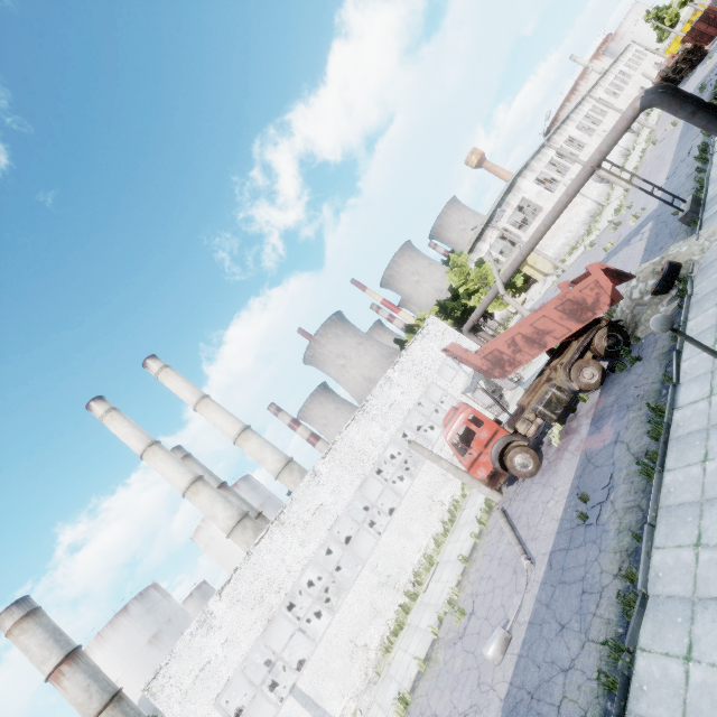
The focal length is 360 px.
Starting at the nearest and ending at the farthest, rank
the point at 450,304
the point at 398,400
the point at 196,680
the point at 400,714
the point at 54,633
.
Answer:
1. the point at 400,714
2. the point at 196,680
3. the point at 398,400
4. the point at 450,304
5. the point at 54,633

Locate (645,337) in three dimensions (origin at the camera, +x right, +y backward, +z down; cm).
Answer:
(1081, -1348, -78)

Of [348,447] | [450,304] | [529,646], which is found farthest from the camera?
[450,304]

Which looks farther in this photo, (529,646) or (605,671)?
(529,646)

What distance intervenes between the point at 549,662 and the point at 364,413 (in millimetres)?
15711

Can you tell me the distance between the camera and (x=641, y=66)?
68.9 metres

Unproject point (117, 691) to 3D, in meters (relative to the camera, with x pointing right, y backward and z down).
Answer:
(-42.17, -62.62, 58.22)

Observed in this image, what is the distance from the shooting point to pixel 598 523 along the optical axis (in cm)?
952

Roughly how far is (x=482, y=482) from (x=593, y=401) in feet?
17.8

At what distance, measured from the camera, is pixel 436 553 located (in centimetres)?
1814

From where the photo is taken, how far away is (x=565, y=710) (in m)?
7.09

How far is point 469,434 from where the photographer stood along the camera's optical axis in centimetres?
1756

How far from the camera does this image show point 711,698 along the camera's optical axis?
5.21 meters

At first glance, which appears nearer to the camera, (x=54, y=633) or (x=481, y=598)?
(x=481, y=598)

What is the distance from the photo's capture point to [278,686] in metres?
29.2

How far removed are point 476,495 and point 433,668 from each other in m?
8.31

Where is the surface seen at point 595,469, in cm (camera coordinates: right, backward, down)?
(735, -1112, 346)

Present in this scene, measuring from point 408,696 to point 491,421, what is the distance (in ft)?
32.8

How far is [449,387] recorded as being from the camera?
25203mm

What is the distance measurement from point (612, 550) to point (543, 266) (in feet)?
138

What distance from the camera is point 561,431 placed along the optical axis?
14.8m

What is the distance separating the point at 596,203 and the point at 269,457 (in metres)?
45.5

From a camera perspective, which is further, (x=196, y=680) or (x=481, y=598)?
(x=196, y=680)
